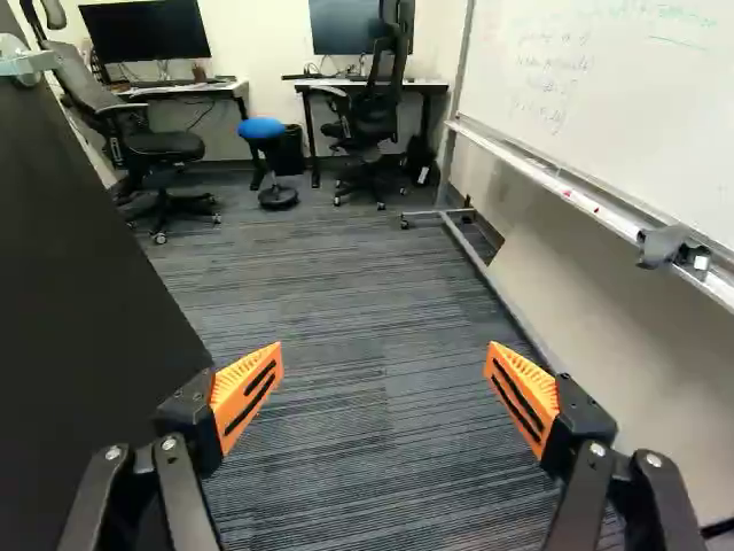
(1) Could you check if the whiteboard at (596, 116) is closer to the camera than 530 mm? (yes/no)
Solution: no
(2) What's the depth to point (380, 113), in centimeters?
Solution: Somewhere near 195.6 cm.
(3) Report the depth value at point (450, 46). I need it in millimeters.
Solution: I'd say 2219 mm.
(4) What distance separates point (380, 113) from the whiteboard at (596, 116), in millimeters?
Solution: About 1558 mm, straight-line.
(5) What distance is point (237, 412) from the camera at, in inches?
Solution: Roughly 5.3 in.
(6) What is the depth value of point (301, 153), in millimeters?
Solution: The depth is 2825 mm.
